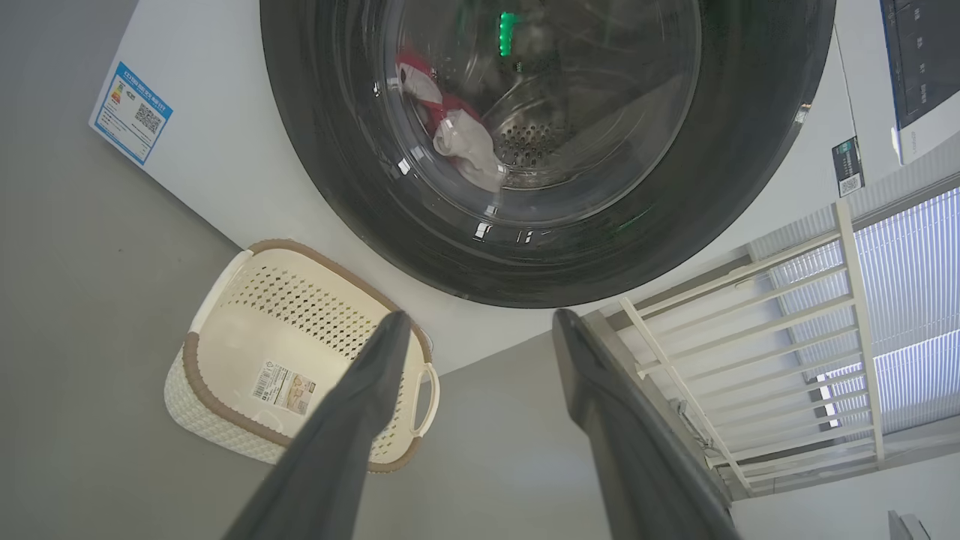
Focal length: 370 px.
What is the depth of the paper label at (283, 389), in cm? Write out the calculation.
True size ~ 5.2 cm
Endpoints: (277, 406), (291, 370)
Size in pixels = sqrt((291 - 277)**2 + (406 - 370)**2) = 39 px
Depth = focal length * true size / size in pixels = 370 * 5.2 / 39 = 49.3 cm
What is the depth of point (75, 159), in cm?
42.4
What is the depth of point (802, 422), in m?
1.93
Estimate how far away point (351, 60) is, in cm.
34.1
